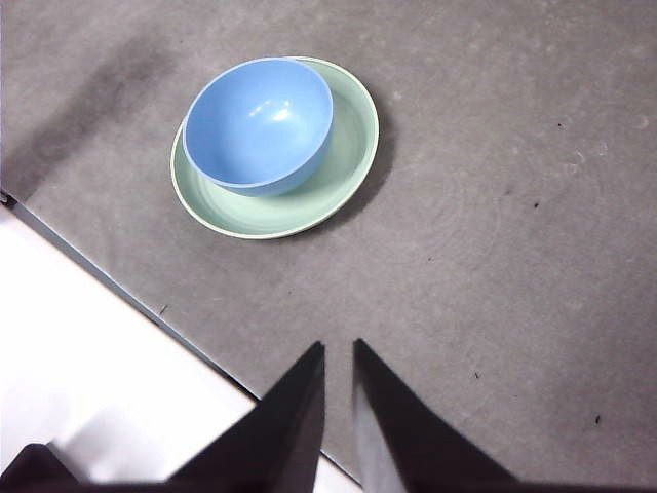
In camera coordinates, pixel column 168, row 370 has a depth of 15.1 inches.
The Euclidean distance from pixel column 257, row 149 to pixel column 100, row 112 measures 8.1 inches.
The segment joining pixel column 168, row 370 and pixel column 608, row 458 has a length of 12.9 inches.
